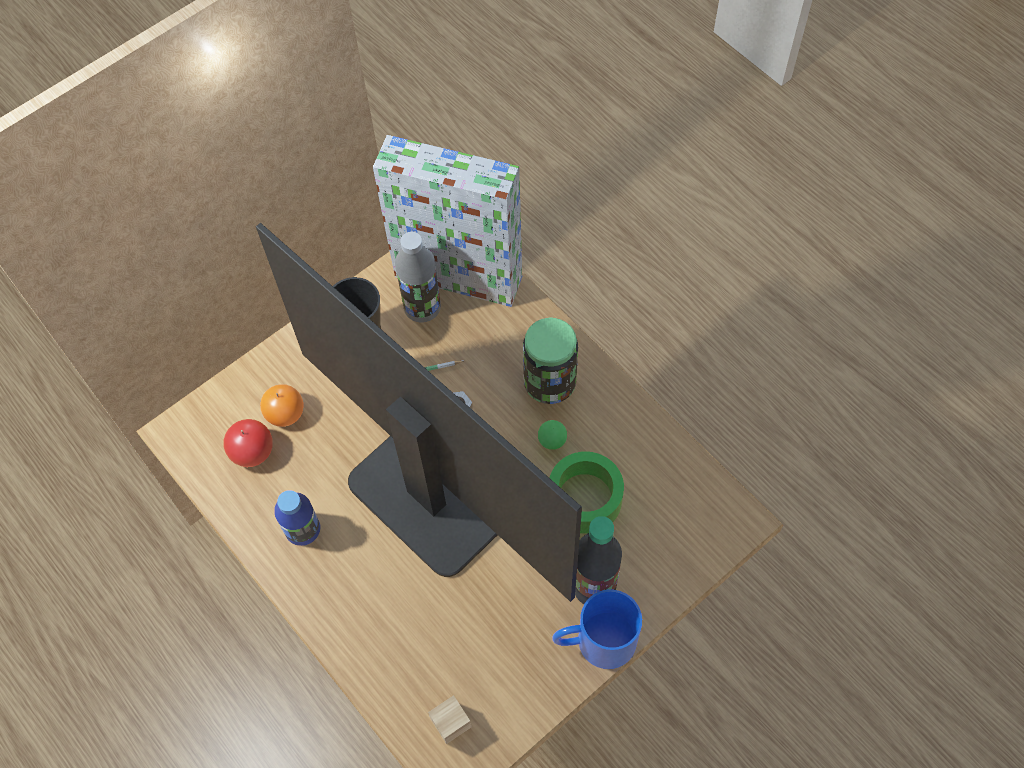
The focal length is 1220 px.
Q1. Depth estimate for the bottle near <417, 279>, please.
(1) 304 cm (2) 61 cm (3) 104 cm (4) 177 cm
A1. (4) 177 cm

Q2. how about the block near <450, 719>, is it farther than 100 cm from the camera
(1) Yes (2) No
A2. (1) Yes

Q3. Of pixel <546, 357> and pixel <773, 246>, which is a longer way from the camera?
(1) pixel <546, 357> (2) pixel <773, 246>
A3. (2) pixel <773, 246>

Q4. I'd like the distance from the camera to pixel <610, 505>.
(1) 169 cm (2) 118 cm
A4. (1) 169 cm

